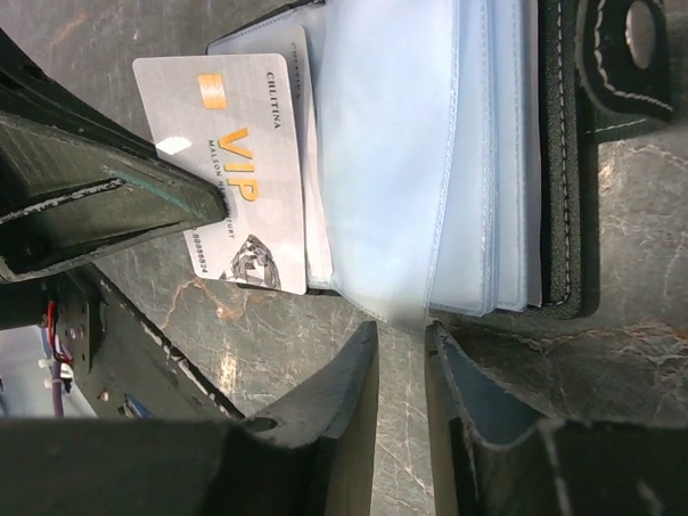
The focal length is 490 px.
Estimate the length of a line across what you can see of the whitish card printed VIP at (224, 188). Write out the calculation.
Physical size ≈ 8.4 cm
Endpoints: (209, 56), (235, 281)
Size in the image = √((235 - 209)² + (281 - 56)²) = 226 px
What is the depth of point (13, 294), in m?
0.37
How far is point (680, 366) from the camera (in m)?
0.11
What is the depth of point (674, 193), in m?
0.11
